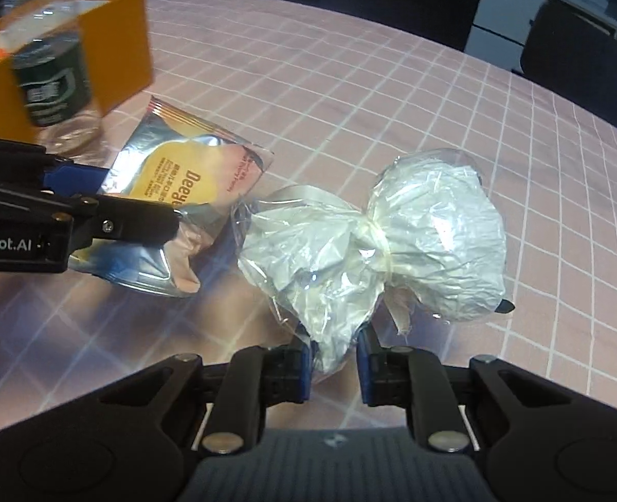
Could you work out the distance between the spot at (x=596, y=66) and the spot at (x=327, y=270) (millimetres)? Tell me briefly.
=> Around 656 millimeters.
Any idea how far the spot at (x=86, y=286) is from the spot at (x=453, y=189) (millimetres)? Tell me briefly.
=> Just about 230 millimeters.
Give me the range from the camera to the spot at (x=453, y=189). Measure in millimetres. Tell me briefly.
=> About 133 millimeters from the camera.
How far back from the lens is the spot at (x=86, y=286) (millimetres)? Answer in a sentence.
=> The camera is 229 millimeters from the spot at (x=86, y=286).
